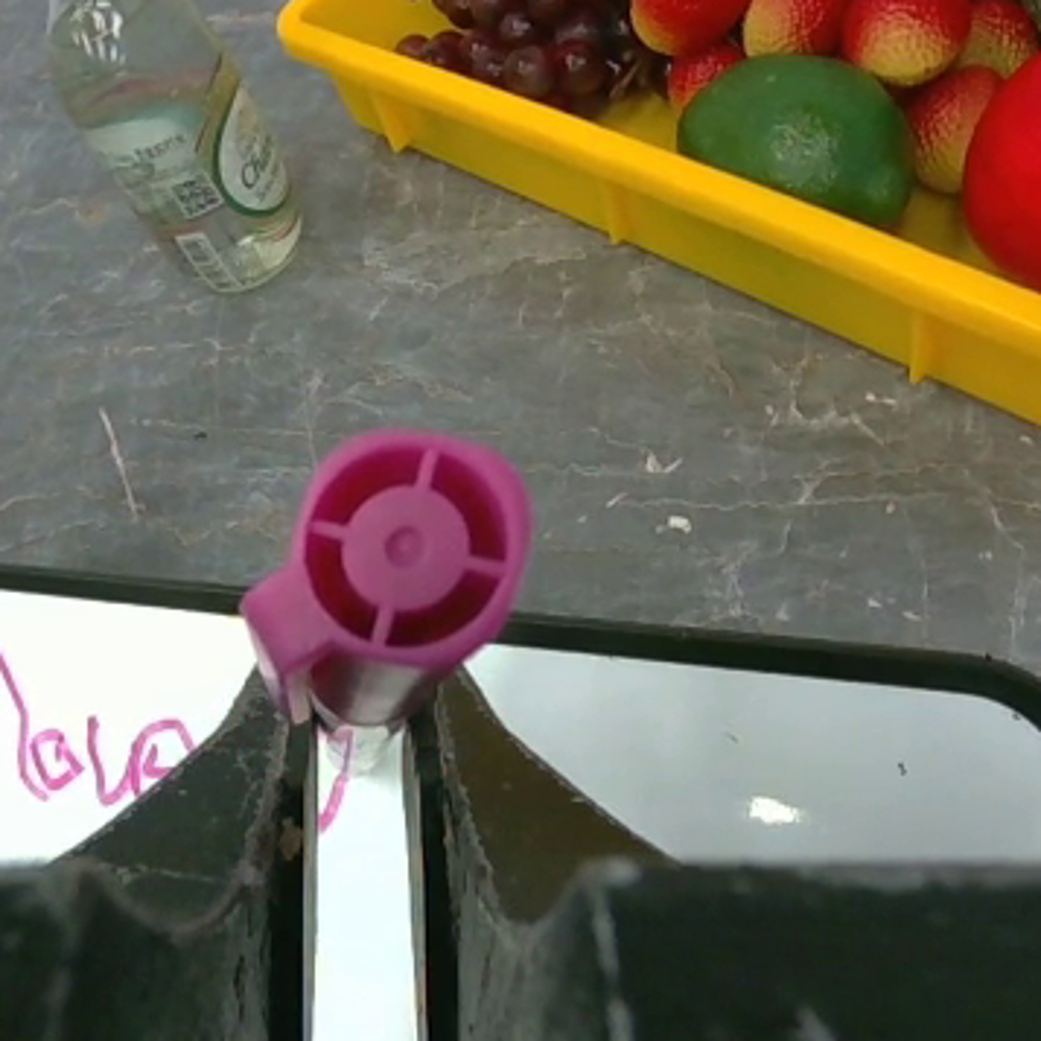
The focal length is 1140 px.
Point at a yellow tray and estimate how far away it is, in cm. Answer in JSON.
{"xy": [914, 295], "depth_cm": 31.8}
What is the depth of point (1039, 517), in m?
0.328
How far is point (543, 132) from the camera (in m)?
0.395
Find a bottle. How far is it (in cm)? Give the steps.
Location: (147, 83)
Opposite edges: (84, 133), (217, 38)
Apparent size = sqrt((217 - 84)^2 + (133 - 38)^2) = 163 px
Physical size ≈ 6.2 cm
Depth = focal length * physical size / apparent size = 1140 * 6.2 / 163 = 43.4 cm
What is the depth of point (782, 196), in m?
0.341
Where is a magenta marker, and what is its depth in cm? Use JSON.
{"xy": [400, 578], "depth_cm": 6.5}
